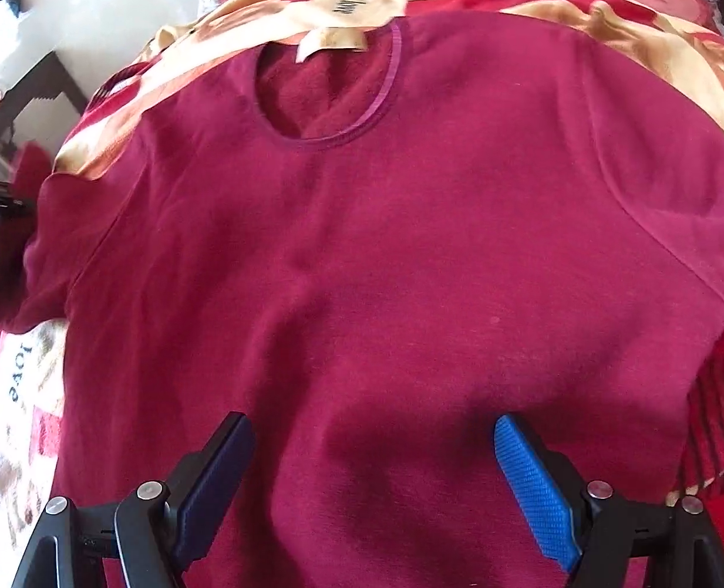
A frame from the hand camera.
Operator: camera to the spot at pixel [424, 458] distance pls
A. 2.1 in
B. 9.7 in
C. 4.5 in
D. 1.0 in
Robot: C. 4.5 in
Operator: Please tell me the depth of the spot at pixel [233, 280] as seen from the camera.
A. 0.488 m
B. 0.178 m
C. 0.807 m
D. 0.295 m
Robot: B. 0.178 m
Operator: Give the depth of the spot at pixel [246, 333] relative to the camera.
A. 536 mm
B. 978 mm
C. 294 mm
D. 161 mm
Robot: D. 161 mm
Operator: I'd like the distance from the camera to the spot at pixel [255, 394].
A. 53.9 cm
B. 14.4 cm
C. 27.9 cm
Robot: B. 14.4 cm
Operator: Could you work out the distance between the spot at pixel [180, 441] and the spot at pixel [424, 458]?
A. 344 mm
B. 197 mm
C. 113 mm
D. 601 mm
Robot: C. 113 mm
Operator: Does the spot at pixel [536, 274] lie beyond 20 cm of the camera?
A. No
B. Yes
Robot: A. No
